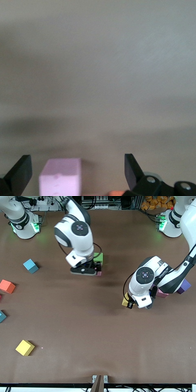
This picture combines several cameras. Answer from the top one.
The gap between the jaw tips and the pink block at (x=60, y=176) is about 112 mm.
